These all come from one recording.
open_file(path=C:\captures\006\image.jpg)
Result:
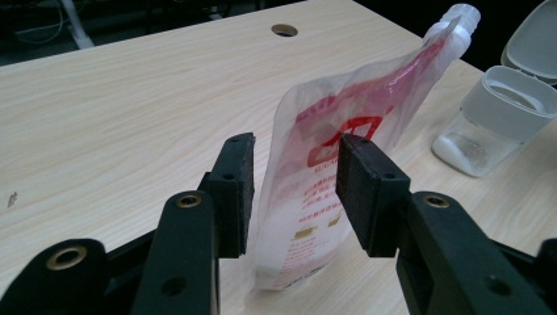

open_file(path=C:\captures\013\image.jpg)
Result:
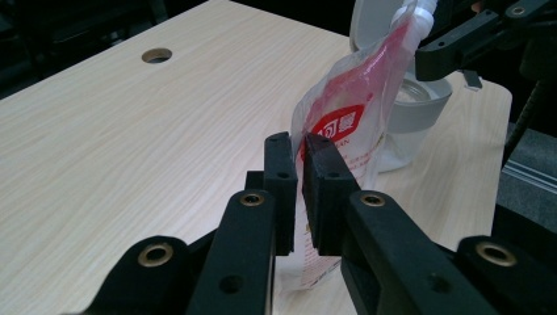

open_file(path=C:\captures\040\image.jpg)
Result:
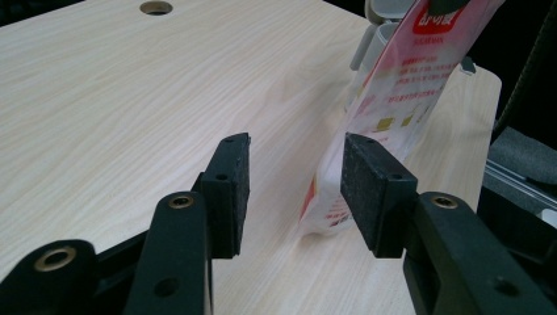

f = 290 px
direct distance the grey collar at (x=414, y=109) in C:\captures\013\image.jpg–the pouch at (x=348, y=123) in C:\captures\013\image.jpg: 0.16 m
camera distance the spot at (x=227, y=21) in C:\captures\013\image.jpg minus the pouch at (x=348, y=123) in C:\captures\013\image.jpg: 0.44 m
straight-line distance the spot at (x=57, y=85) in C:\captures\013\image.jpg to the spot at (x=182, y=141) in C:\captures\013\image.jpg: 0.23 m
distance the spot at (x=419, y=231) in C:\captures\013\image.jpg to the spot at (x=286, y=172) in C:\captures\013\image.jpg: 0.04 m
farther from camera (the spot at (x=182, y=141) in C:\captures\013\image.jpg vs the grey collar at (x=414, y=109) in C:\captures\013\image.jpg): the spot at (x=182, y=141) in C:\captures\013\image.jpg
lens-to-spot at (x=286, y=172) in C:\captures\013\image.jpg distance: 0.09 m
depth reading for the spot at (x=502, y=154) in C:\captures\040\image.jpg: 1.28 m
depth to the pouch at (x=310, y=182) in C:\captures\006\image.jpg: 0.13 m
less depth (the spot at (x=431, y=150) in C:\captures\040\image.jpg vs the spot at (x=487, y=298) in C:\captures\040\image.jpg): the spot at (x=487, y=298) in C:\captures\040\image.jpg
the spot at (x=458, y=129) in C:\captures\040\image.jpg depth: 0.37 m
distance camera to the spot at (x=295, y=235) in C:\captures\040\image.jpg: 0.25 m
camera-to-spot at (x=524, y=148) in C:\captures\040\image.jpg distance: 1.32 m
